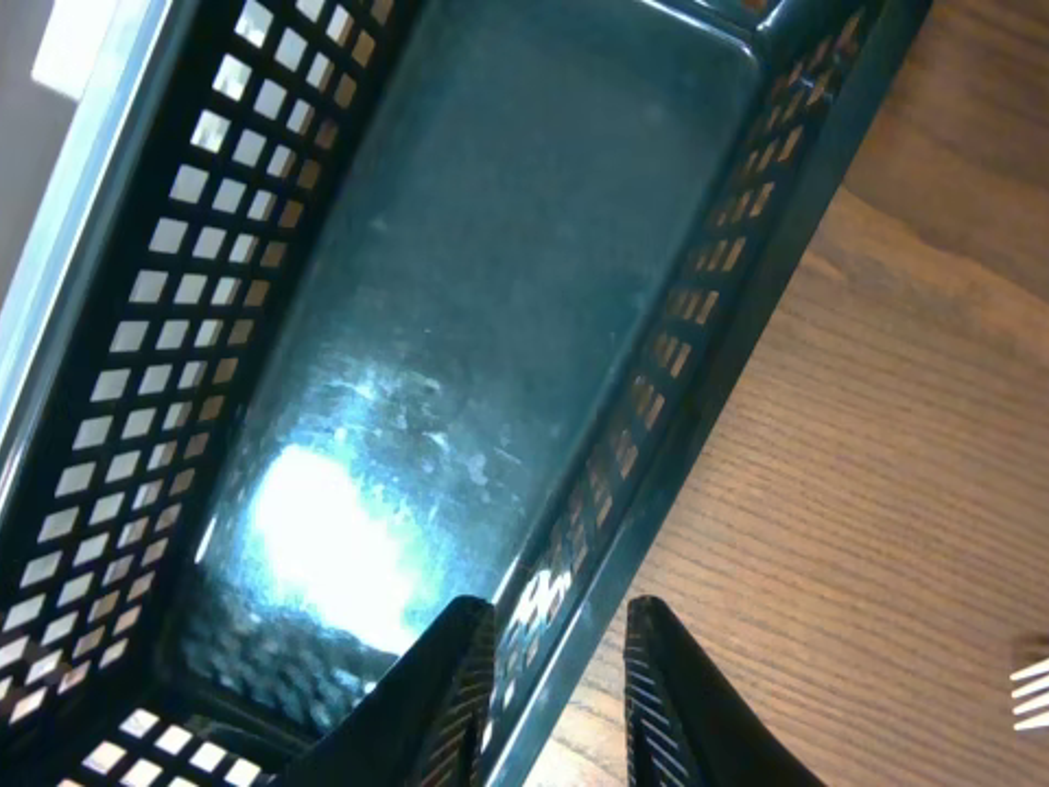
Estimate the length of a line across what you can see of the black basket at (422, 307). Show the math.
Actual size ≈ 12.9 cm
Opposite edges: (91, 269), (677, 493)
Size in pixels = √((677 - 91)² + (493 - 269)²) = 627 px
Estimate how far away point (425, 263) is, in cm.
22.1
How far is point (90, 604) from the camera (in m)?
0.195
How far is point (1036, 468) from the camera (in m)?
0.217
